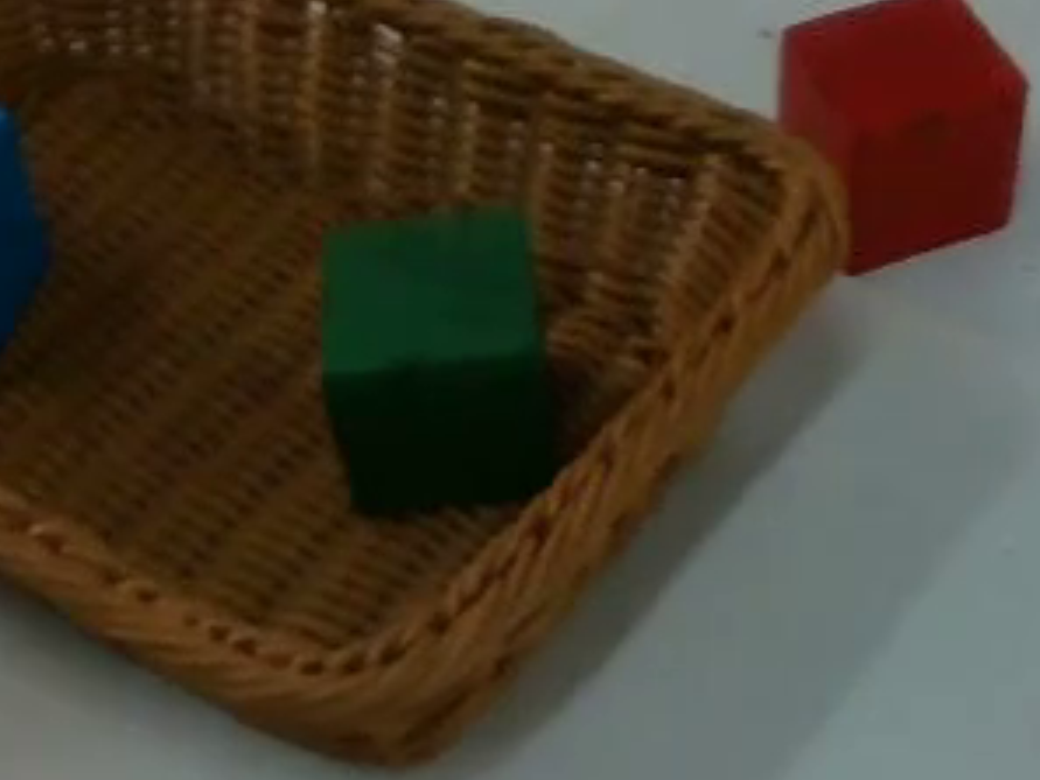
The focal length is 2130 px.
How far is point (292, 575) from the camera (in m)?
0.495
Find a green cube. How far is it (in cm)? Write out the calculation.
Position in the image: (439, 376)
Endpoints: (417, 220), (452, 504)
Apparent size = sqrt((452 - 417)^2 + (504 - 220)^2) = 286 px
Real size ≈ 6.6 cm
Depth = focal length * real size / apparent size = 2130 * 6.6 / 286 = 49.2 cm
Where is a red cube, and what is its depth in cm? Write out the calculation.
Position in the image: (898, 85)
Endpoints: (874, 4), (949, 244)
Apparent size = sqrt((949 - 874)^2 + (244 - 4)^2) = 251 px
Real size ≈ 6.6 cm
Depth = focal length * real size / apparent size = 2130 * 6.6 / 251 = 56.0 cm
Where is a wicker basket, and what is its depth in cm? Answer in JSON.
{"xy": [229, 92], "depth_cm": 59.3}
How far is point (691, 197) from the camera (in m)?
0.519
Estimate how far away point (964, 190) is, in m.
0.557
